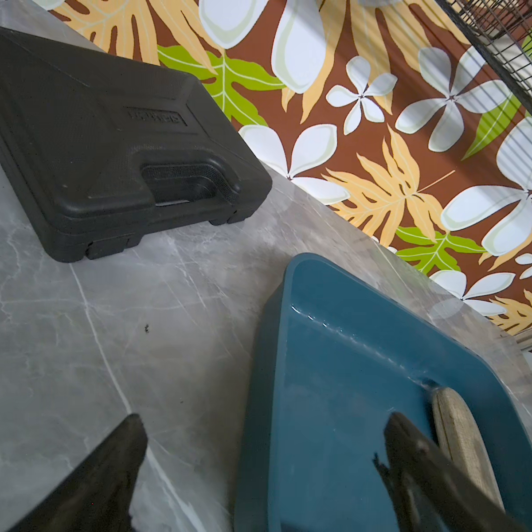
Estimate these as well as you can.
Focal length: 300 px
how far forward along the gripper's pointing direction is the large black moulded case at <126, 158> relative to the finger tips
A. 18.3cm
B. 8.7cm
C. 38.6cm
A. 18.3cm
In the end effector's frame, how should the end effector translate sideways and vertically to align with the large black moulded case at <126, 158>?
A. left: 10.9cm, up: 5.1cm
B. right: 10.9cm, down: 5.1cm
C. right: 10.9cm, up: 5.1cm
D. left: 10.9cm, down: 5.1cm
A. left: 10.9cm, up: 5.1cm
